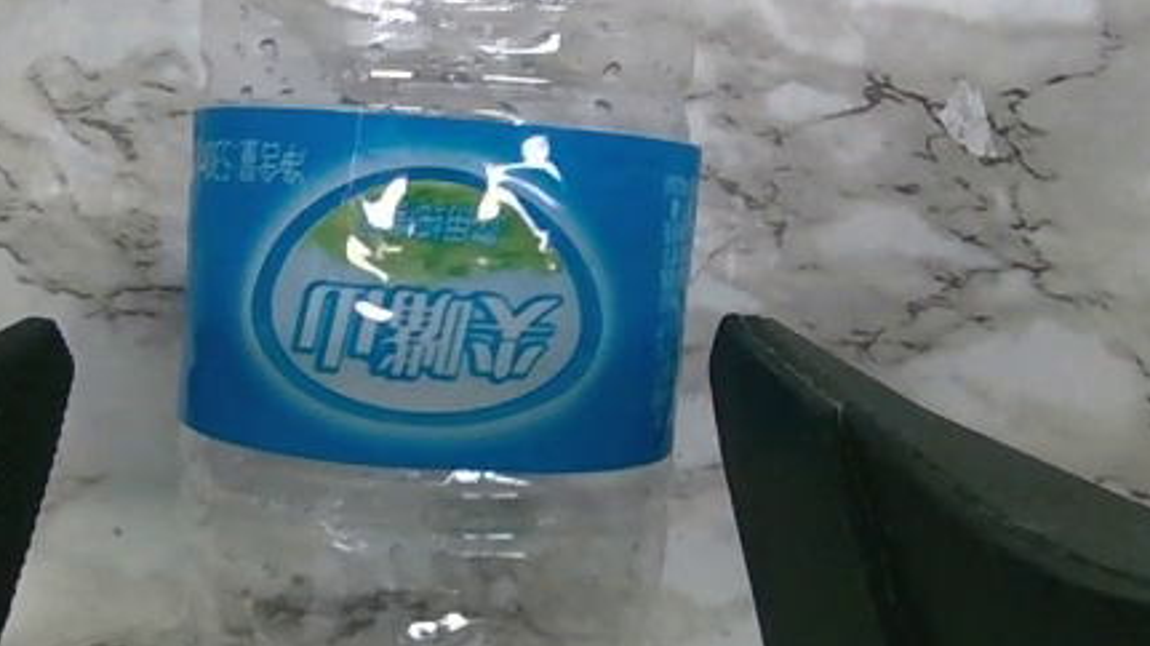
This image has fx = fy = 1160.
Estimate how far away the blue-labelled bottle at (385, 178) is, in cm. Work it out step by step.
Actual size ≈ 5.8 cm
Endpoints: (197, 171), (695, 192)
Size in the image = √((695 - 197)² + (192 - 171)²) = 498 px
Distance from the camera = focal length · actual size / size in the image = 1160 · 5.8 / 498 = 13.5 cm
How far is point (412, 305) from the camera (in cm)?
12.5
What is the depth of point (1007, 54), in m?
0.194
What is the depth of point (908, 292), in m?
0.193
